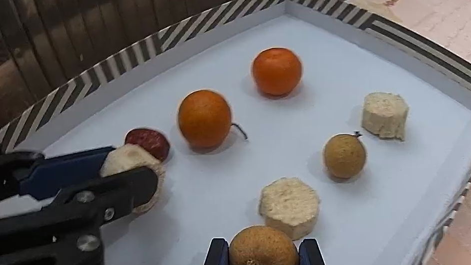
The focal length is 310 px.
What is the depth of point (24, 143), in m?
0.170
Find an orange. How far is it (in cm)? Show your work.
Location: (276, 69)
Opposite edges: (251, 71), (302, 71)
Apparent size = 302 - 251 = 51 px
Real size: about 3.3 cm
Depth = focal length * real size / apparent size = 310 * 3.3 / 51 = 20.1 cm
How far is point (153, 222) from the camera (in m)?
0.151
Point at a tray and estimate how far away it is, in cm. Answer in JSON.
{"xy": [382, 223], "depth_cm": 14.6}
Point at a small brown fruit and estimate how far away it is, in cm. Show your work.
Location: (343, 155)
Opposite edges: (342, 133), (347, 178)
Apparent size = sqrt((347 - 342)^2 + (178 - 133)^2) = 45 px
Real size: about 2.3 cm
Depth = focal length * real size / apparent size = 310 * 2.3 / 45 = 15.8 cm
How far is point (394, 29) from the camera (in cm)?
21.3
